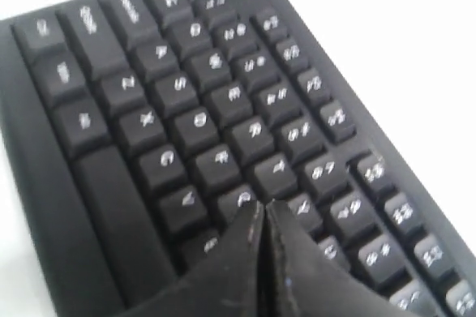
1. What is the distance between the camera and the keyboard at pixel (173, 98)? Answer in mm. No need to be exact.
168 millimeters
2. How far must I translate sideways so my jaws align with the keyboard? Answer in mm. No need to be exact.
Left 37 millimeters
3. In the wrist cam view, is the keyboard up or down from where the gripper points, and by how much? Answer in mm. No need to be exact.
Up 31 millimeters
